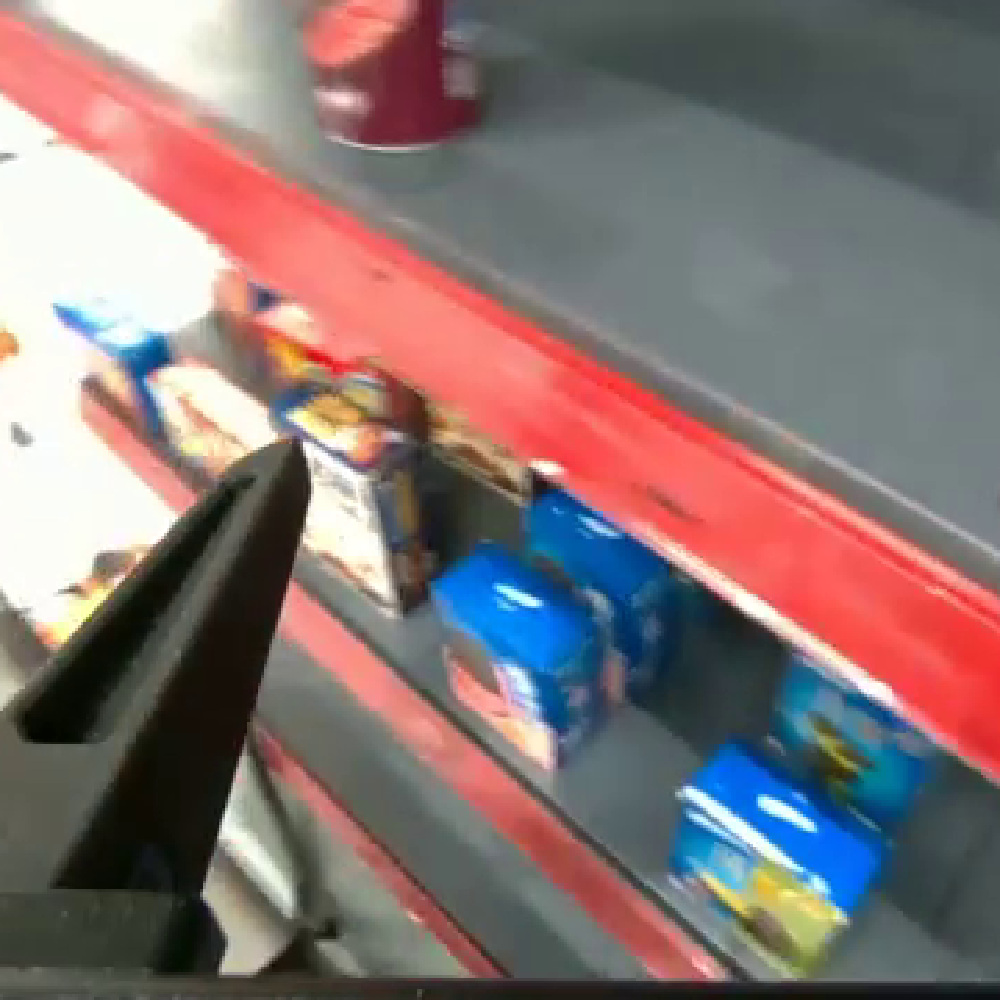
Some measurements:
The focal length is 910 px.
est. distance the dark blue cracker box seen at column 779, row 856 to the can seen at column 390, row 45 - 15.5 inches
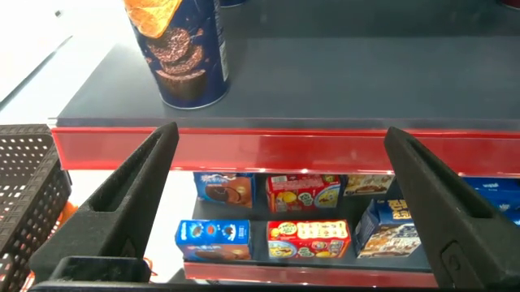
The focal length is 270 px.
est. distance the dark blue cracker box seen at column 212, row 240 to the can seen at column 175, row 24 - 15.3 inches
